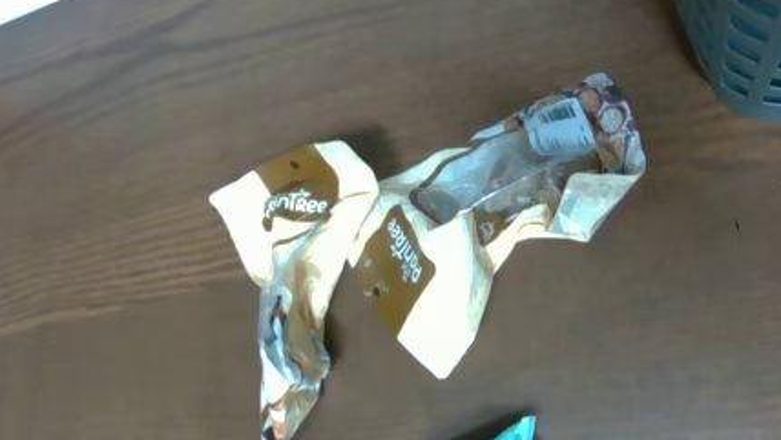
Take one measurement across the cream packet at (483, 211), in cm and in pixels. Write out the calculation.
Actual size ≈ 21.9 cm
Opposite edges: (379, 312), (613, 87)
Size in pixels = √((613 - 379)² + (312 - 87)²) = 325 px
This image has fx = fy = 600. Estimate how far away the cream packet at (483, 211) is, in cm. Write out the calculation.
Depth = focal length · actual size / size in pixels = 600 · 21.9 / 325 = 40.4 cm
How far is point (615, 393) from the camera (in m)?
0.370
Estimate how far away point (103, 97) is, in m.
0.574
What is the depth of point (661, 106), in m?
0.398
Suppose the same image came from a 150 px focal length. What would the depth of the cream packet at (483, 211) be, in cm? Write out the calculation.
Depth = focal length · actual size / size in pixels = 150 · 21.9 / 325 = 10.1 cm
